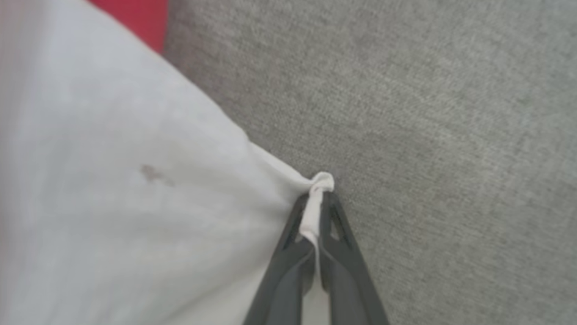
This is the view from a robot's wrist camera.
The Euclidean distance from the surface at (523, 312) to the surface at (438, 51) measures four inches.
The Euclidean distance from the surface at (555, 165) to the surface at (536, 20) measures two inches.
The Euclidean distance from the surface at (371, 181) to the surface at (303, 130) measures one inch.
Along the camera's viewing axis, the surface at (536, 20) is three inches out.
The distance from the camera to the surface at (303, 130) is three inches.
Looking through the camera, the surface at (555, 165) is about four inches away.
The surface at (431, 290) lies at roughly four inches from the camera.
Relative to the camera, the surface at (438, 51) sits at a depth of three inches.
